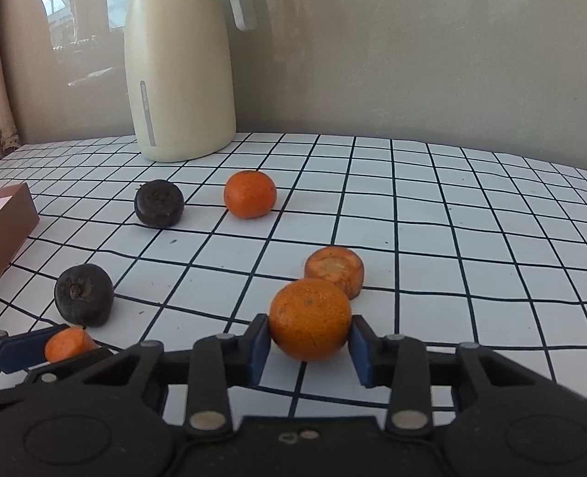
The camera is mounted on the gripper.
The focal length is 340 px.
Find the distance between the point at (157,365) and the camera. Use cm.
Estimated at 8.0 cm.
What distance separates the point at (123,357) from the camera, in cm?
Estimated at 7.9 cm.
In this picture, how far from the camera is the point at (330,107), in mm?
Roughly 442 mm from the viewpoint.
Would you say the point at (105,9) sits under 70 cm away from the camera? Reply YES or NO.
YES
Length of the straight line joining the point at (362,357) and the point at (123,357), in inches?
Just about 2.9 in.
